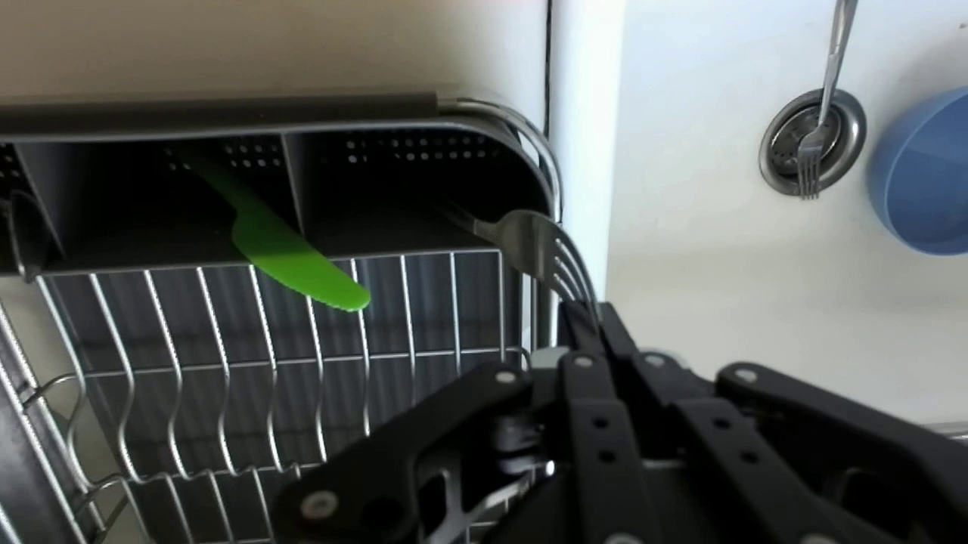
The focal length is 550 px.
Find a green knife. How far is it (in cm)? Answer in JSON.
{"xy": [291, 253], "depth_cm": 22.3}
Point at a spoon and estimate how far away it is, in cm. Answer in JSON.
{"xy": [28, 236], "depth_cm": 21.3}
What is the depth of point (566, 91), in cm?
34.7
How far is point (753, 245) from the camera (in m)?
0.610
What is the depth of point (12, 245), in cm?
20.5
